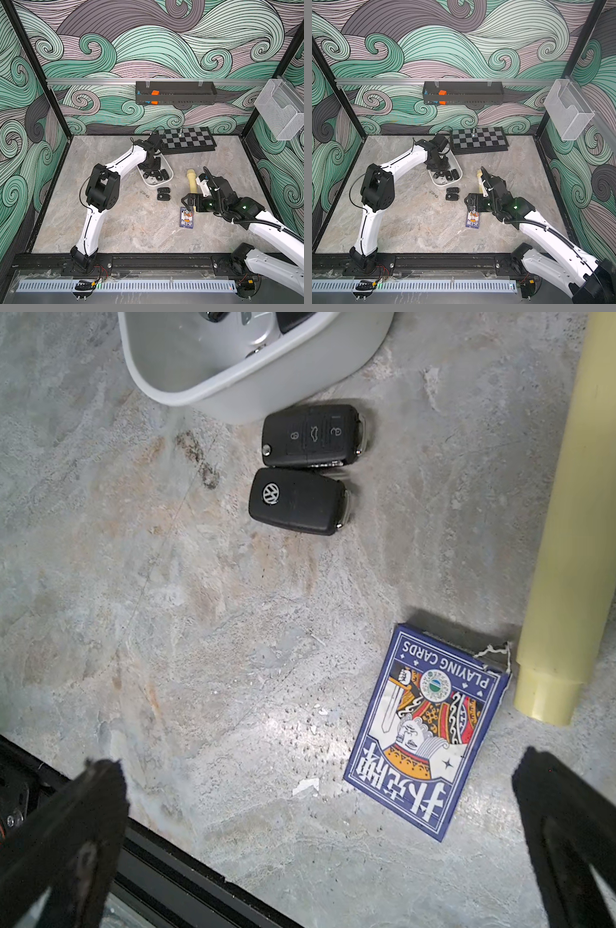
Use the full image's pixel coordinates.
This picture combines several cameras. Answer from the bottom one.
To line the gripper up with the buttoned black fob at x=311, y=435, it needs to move 0.6 cm to the left.
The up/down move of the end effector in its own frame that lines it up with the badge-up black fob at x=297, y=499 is 3.2 cm up.
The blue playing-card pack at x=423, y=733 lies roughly 12.3 cm from the fingertips.
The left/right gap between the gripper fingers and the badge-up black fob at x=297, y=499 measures 1.5 cm to the left.
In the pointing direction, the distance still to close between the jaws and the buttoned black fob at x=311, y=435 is 20.0 cm.
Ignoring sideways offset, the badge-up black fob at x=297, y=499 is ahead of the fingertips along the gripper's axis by 18.7 cm.
